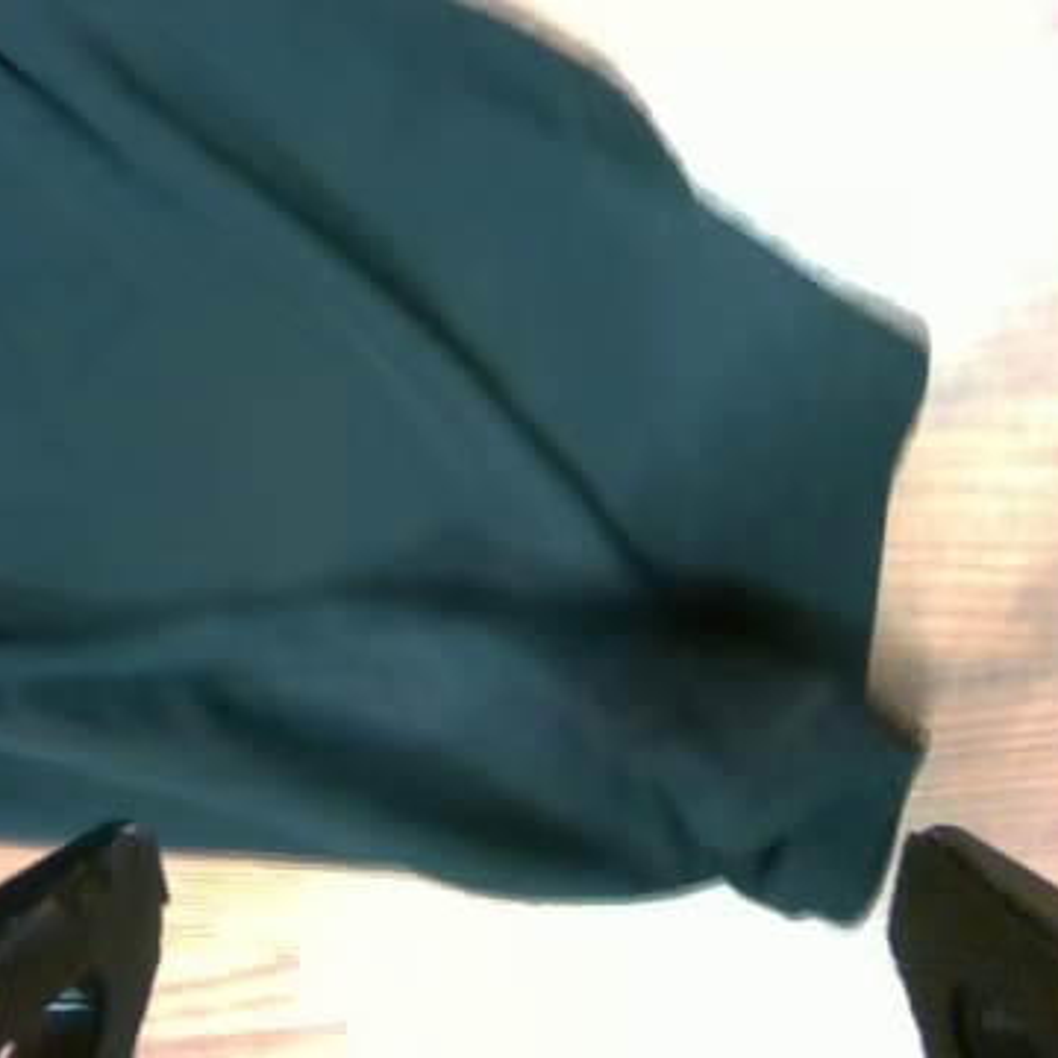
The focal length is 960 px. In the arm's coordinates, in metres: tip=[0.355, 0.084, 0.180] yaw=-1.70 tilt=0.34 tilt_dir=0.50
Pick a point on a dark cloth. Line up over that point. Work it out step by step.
Dark cloth: at (245, 459)
Where the gripper would land: (662, 545)
Gap right in the image ~ -0.134 m
Gap up in the image ~ 0.022 m
Image right, in the arm's axes = (cos(yaw), sin(yaw)) = (cos(-1.70), sin(-1.70)) = (-0.129, -0.992)
Image up, in the arm's axes = (-sin(yaw), cos(yaw)) = (0.992, -0.129)
Move = gap right * image right + gap up * image up = -0.134 * (-0.129, -0.992) + 0.022 * (0.992, -0.129) = (0.039, 0.130) m
Goal = tip + move = (0.355, 0.084) + (0.039, 0.130) = (0.394, 0.214) m
Length of the move = sqrt(0.039**2 + 0.130**2) = 0.136 m
Lined up to begin with (within 0.02 m)? 0.136 >= 0.02, so no
